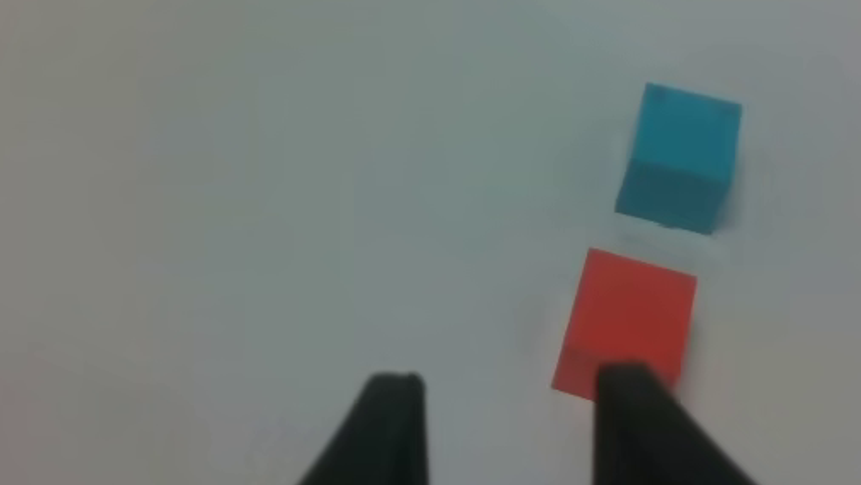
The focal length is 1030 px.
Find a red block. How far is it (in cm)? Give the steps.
Pixel: (628, 320)
Opposite edges: (570, 318), (687, 348)
Apparent span = √((687 - 570)² + (348 - 318)²) = 121 px
Physical span ≈ 4.1 cm
Depth = focal length · physical span / apparent span = 1030 · 4.1 / 121 = 34.9 cm
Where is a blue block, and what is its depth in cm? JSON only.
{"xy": [683, 154], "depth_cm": 40.2}
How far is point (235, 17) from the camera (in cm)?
48.4
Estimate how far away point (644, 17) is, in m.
0.50
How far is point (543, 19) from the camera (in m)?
0.50
